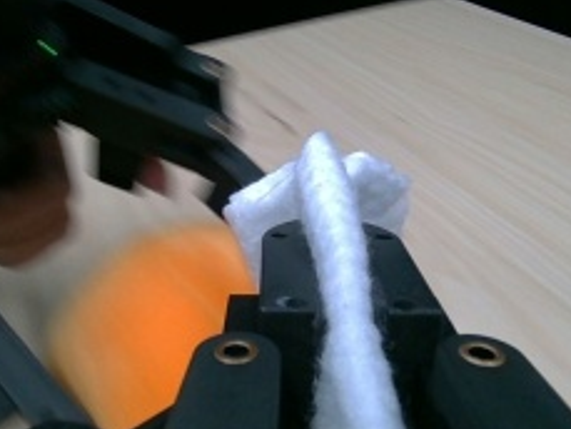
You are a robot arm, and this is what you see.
depth reading for the surface at (253, 73)	0.492m.
which nearer the white wipe located at (335, 337) vs the surface at (66, 48)	The white wipe located at (335, 337).
more distant: the surface at (370, 255) or the surface at (61, 108)	The surface at (61, 108).
the surface at (415, 335) z-depth	0.075m.
